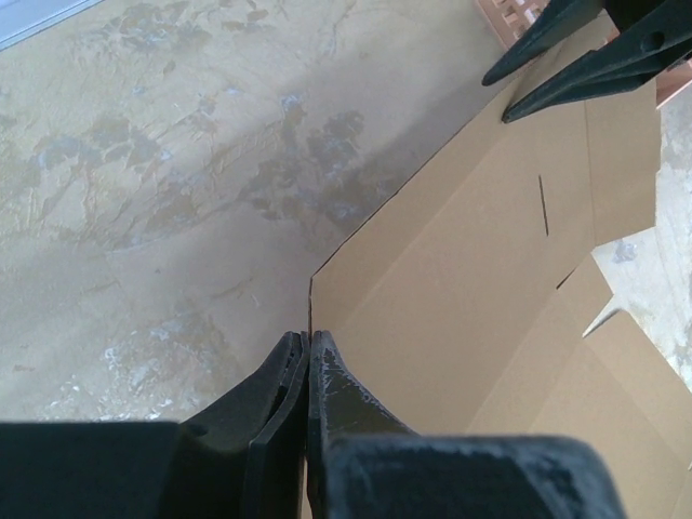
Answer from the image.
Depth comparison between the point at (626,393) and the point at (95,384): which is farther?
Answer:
point at (626,393)
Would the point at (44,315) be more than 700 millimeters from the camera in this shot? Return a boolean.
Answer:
False
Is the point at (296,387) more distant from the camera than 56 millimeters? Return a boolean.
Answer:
True
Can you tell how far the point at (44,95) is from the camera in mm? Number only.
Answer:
324
